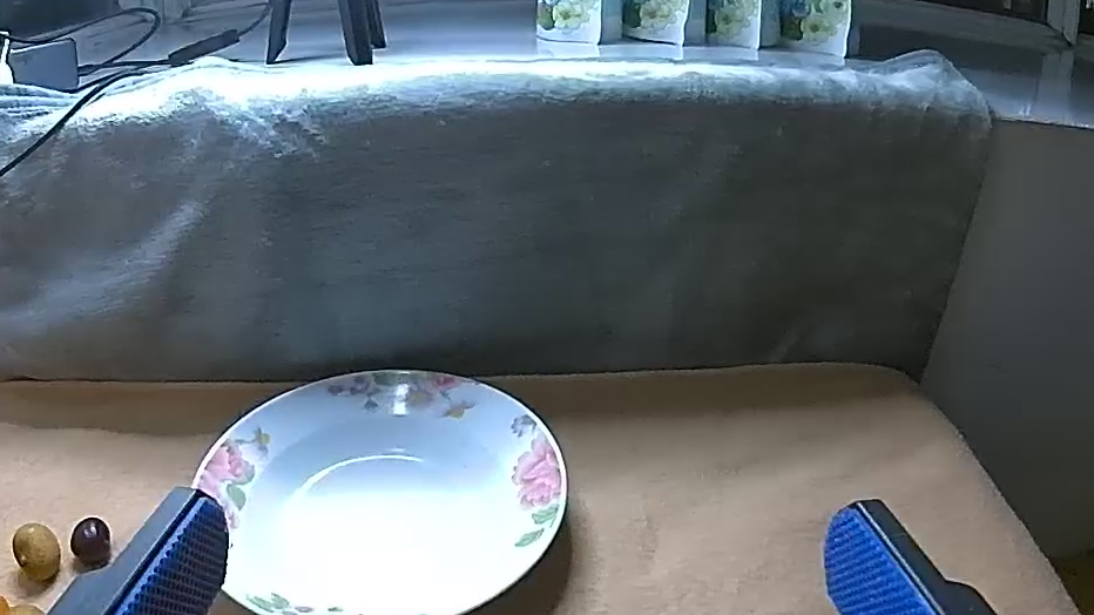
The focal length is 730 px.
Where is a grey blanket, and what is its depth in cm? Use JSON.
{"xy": [218, 218], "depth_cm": 35.8}
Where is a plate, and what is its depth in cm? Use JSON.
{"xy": [382, 499], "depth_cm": 34.7}
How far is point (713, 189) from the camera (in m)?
0.368
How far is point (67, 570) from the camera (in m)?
0.294
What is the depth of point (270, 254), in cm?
36.7
